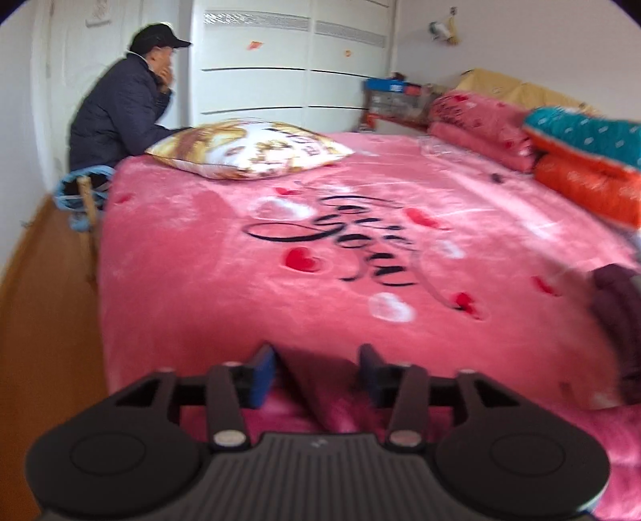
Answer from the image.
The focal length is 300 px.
Point (448, 154) lies at roughly 1041 mm from the camera.
Along the camera's viewing axis, point (406, 118) is 1759 mm out.
Looking at point (564, 221) and point (348, 58), the camera sits closer to point (564, 221).
Looking at point (177, 181) and point (223, 346), the one further back is point (177, 181).
In camera coordinates, point (482, 260) has a depth of 393 mm.
Going straight from point (177, 181) to point (482, 260) covers 570 mm.
The distance separating point (564, 221) and point (448, 154) is roughly 557 mm.
